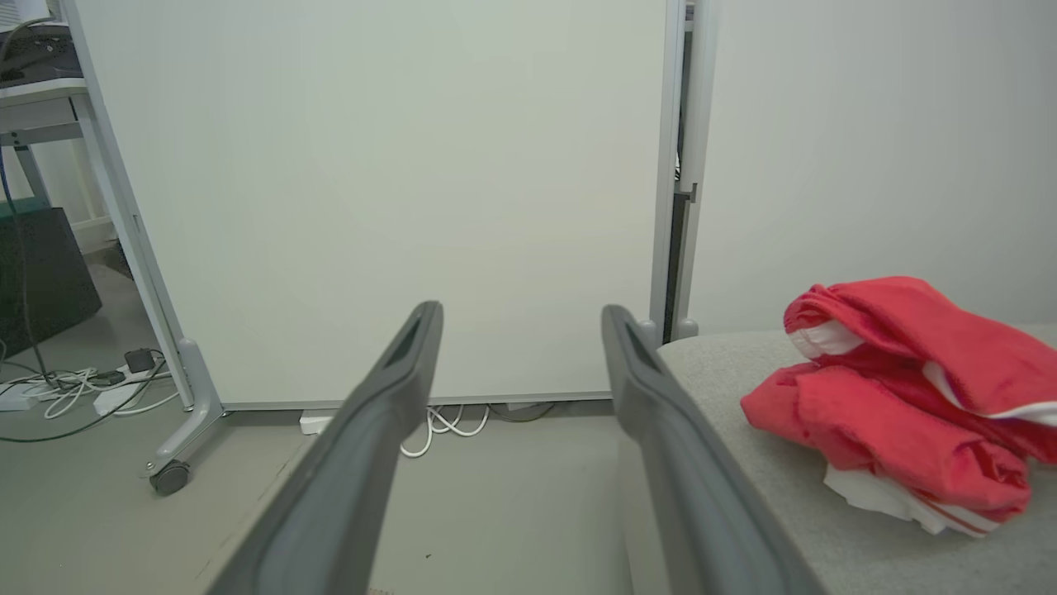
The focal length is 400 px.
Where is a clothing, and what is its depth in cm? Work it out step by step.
Position in the image: (907, 388)
Edge pixels: (860, 509), (960, 309)
Size in pixels = √((960 - 860)² + (509 - 309)²) = 224 px
True size ≈ 14.2 cm
Distance = focal length · true size / size in pixels = 400 · 14.2 / 224 = 25.4 cm
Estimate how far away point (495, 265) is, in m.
0.763
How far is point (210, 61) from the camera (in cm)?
64.2
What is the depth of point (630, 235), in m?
0.733
